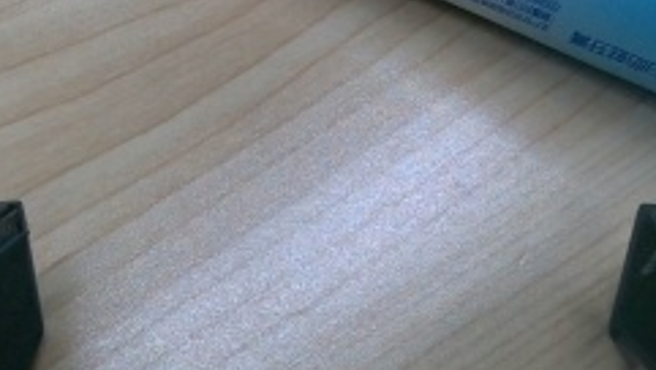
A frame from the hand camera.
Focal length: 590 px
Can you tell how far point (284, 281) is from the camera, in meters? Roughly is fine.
0.10 m from the camera.

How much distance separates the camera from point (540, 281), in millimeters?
Around 105 mm.

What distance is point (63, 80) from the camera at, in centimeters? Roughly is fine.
It's about 12 cm away.

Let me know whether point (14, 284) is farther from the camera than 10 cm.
No.

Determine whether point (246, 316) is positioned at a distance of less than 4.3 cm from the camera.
No.

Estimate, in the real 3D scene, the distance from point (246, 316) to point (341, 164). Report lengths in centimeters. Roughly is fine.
Close to 3 cm.

